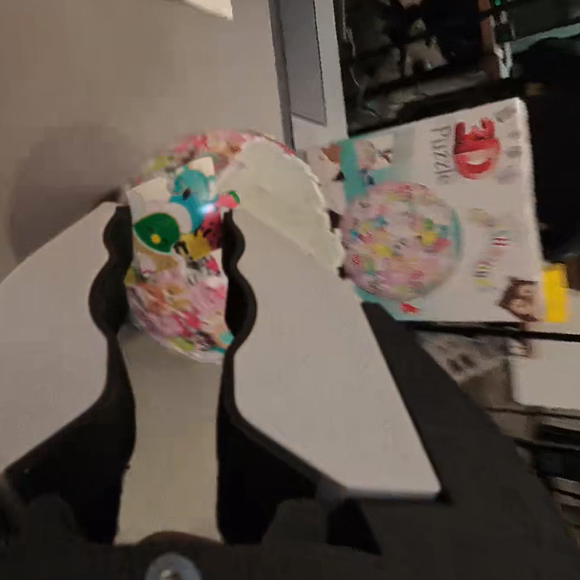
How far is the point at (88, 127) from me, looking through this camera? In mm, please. 266 millimeters.
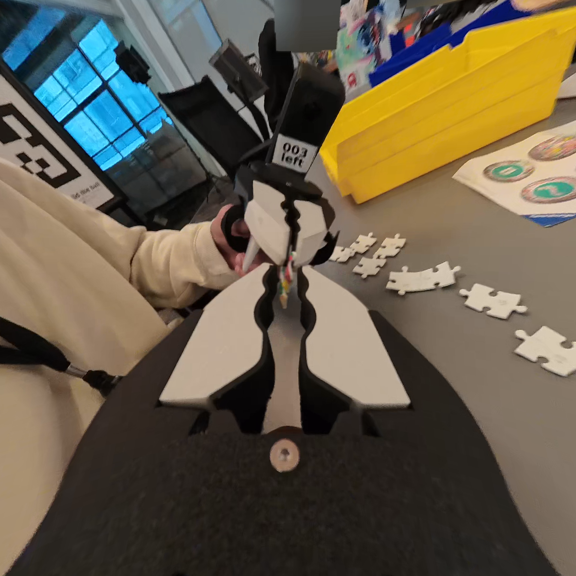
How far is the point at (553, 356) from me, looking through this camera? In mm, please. 153 millimeters.
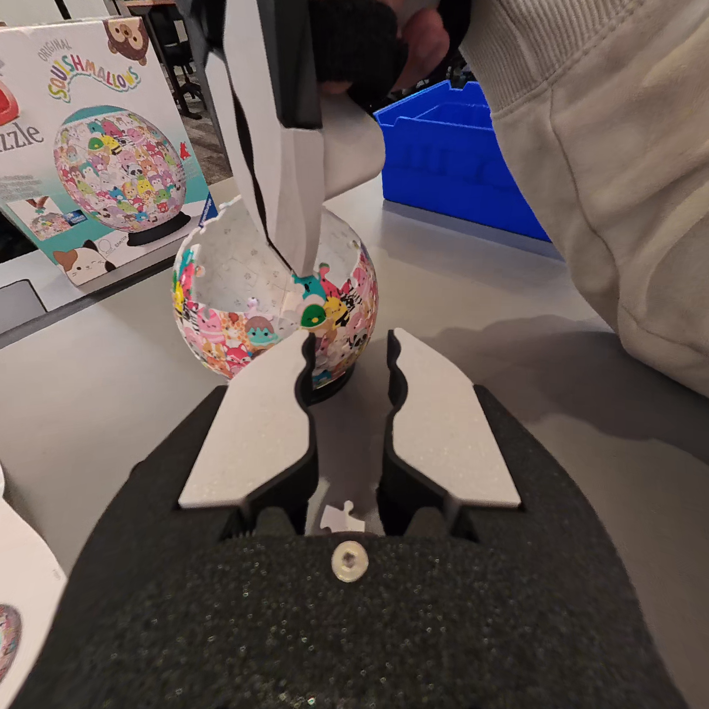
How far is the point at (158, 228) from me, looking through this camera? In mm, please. 369 millimeters.
